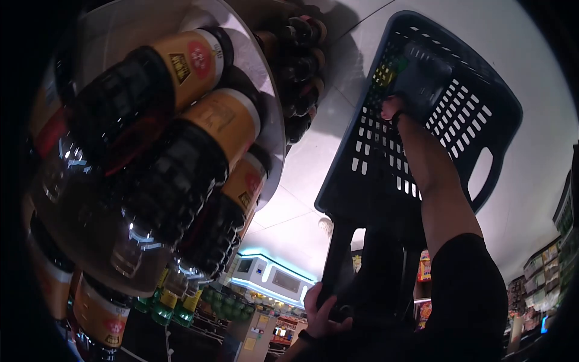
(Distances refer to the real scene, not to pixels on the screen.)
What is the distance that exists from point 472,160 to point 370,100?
49.6cm

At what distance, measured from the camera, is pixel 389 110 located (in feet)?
1.549

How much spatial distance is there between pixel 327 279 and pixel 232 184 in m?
0.267

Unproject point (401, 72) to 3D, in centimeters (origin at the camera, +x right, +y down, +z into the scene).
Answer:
(39.4, -45.7, 56.6)

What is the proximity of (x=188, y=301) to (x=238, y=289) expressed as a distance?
2.585m

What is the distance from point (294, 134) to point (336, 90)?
14.79 inches

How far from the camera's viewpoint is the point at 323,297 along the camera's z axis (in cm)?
33.7

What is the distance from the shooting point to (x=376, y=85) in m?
0.599

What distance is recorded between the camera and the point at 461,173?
0.387 m

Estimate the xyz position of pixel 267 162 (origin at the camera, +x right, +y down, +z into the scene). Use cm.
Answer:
(-7.2, -4.8, 36.0)

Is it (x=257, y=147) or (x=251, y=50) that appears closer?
(x=251, y=50)

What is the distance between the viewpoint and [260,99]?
260mm

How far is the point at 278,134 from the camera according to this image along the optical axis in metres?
0.313

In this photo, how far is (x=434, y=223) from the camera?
0.213 meters

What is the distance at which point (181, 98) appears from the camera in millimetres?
155

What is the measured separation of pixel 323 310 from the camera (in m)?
0.292

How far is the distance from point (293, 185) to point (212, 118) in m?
1.120

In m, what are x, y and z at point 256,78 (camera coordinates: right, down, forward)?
(-0.070, -0.161, 0.236)

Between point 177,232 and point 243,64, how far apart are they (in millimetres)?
242
